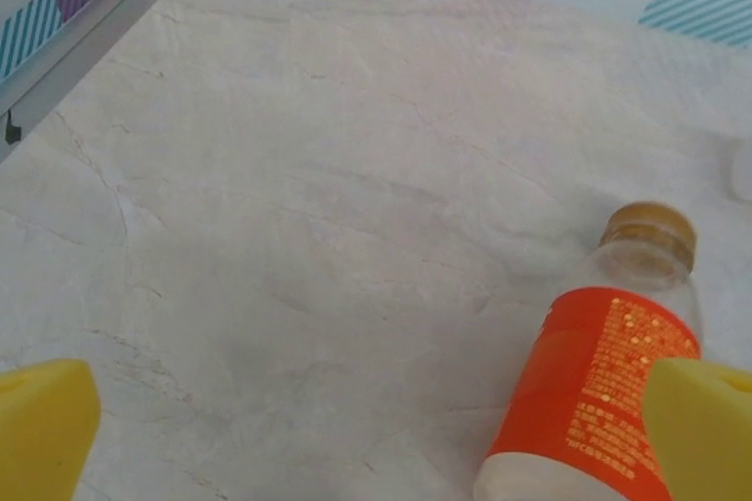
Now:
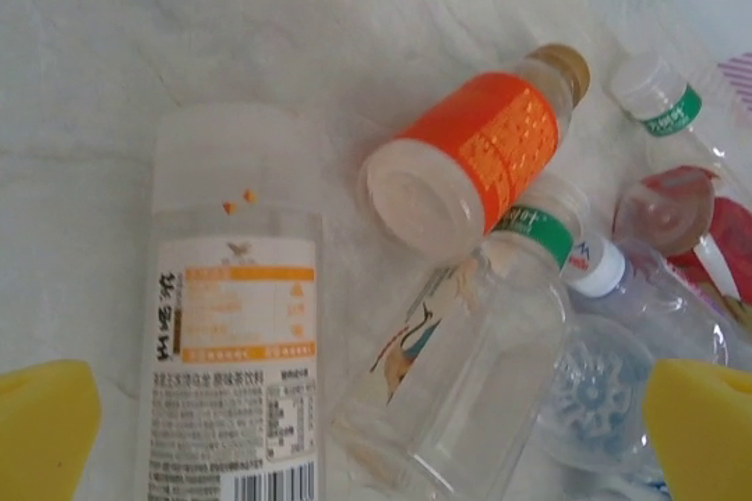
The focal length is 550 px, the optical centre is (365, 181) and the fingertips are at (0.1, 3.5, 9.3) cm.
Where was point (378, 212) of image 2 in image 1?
out of view
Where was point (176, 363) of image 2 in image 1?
out of view
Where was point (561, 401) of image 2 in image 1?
out of view
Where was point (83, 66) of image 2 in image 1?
out of view
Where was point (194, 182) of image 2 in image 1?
out of view
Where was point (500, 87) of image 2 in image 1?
[581, 314]
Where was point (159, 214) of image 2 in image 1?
out of view
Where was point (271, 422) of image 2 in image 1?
out of view
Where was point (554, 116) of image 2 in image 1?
[667, 309]
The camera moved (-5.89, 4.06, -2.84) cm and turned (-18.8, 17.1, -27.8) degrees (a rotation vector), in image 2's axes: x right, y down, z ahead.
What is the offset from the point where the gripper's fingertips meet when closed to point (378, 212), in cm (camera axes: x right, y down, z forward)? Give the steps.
Same point in image 1: out of view, so can't triangulate
Depth ≈ 24.8 cm
Right of the camera = (x - centre x) × depth / focal length = (378 - 365) × 24.8 / 550 = 0.6 cm
Down from the camera = (y - centre y) × depth / focal length = (212 - 181) × 24.8 / 550 = 1.4 cm
Offset = (right, down, depth) - fingertips = (0.6, 1.4, 24.8) - (0.1, 3.5, 9.3) = (0.5, -2.1, 15.5) cm
Between the fingers? no
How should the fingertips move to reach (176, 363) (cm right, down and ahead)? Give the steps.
Same point in image 1: out of view, so can't triangulate
Depth ≈ 15.3 cm
Right of the camera = (x - centre x) × depth / focal length = (176 - 365) × 15.3 / 550 = -5.3 cm
Down from the camera = (y - centre y) × depth / focal length = (363 - 181) × 15.3 / 550 = 5.1 cm
Offset = (right, down, depth) - fingertips = (-5.3, 5.1, 15.3) - (0.1, 3.5, 9.3) = (-5.4, 1.6, 6.0) cm
Between the fingers? no
